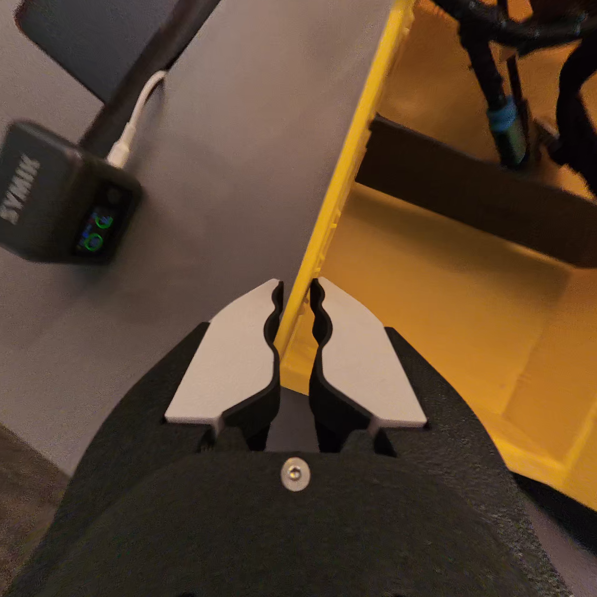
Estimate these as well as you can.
d_depth(the lettered black power bank at (61, 200), the yellow bin at (326, 226)) (cm)	4
d_depth(pixel (62, 481), pixel (285, 337)) (cm)	93
pixel (174, 231) distance from lens (cm)	20
distance from camera to pixel (210, 94) (cm)	19
pixel (326, 106) camera distance (cm)	19
